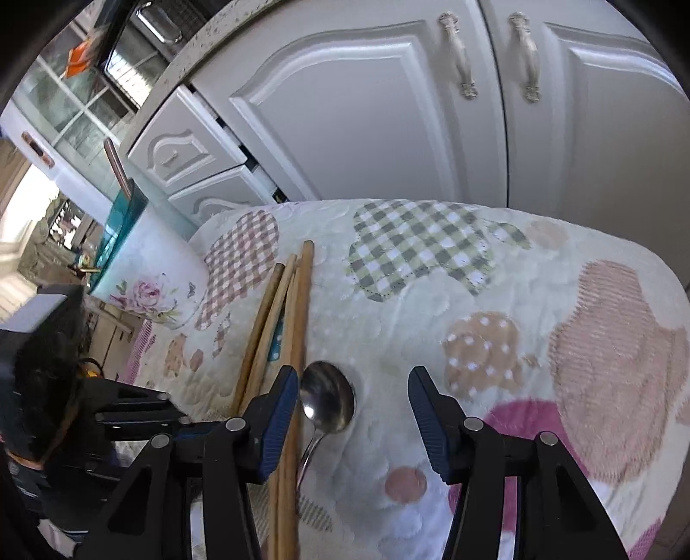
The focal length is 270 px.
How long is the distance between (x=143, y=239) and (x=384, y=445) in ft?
0.82

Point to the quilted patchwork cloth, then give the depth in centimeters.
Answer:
(496, 302), 13.4 centimeters

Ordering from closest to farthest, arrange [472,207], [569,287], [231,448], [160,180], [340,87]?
[231,448] < [569,287] < [472,207] < [340,87] < [160,180]

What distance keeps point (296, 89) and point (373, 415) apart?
0.39m

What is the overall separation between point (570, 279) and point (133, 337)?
2229mm

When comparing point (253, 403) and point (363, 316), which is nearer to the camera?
point (253, 403)

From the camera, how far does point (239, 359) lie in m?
0.20

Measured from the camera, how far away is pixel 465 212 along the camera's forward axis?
0.17 m

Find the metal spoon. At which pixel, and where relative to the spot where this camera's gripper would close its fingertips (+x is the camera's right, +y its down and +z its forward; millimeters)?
(328, 403), offset (-11, 15, 4)

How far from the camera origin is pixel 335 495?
121 millimetres

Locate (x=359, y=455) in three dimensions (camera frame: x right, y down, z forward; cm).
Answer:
(0.6, 8.1, 12.9)

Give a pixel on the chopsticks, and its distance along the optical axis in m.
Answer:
(289, 319), 0.184 m

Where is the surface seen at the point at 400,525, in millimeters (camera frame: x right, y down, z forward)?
(27, 114, 100)

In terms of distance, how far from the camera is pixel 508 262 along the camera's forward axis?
139 millimetres

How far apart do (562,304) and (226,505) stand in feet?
0.57

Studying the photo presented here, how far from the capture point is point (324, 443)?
140mm

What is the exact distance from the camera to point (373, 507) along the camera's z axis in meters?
0.11

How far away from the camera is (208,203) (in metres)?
0.61

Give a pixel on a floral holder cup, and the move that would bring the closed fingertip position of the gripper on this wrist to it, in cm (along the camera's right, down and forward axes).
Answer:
(147, 280), offset (-18.8, -6.0, 6.5)

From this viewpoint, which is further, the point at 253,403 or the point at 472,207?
the point at 472,207

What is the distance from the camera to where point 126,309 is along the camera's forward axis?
20.0cm
